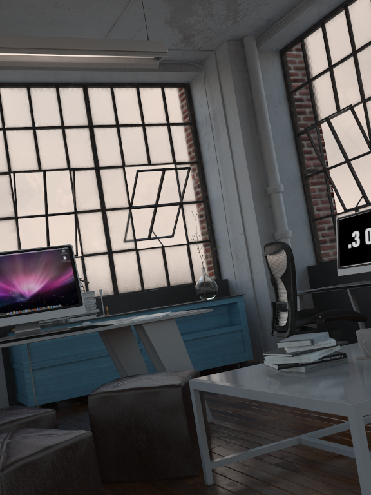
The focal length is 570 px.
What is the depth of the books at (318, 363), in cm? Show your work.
Opposite edges: (282, 372), (347, 357)
Real size ≈ 26.9 cm
Size in pixels = sqrt((347 - 282)^2 + (372 - 357)^2) = 67 px
Depth = focal length * real size / size in pixels = 570 * 26.9 / 67 = 228.9 cm
